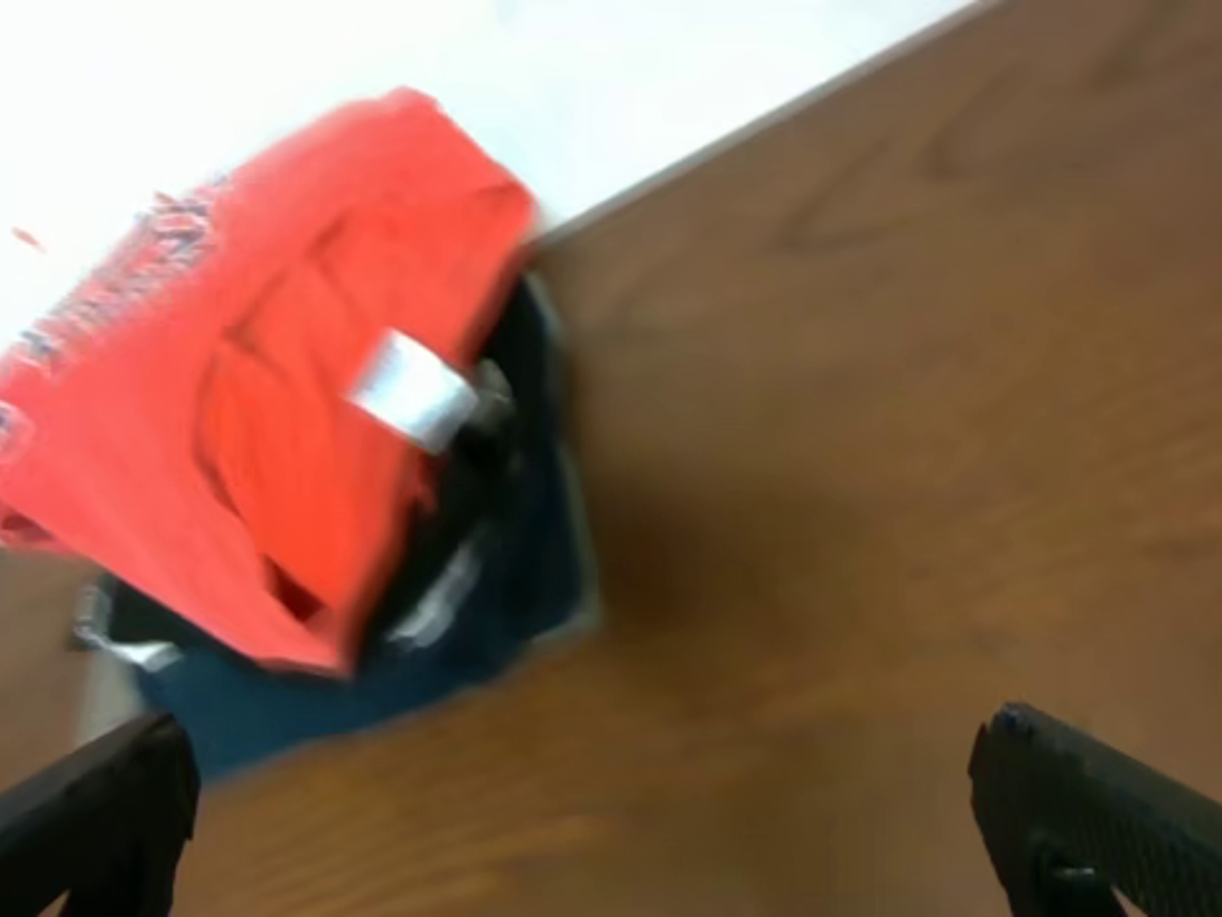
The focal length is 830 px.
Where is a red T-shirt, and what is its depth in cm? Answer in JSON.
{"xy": [164, 441], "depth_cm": 30.8}
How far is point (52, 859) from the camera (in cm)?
7.1
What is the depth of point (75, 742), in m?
0.483
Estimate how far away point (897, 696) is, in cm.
34.8
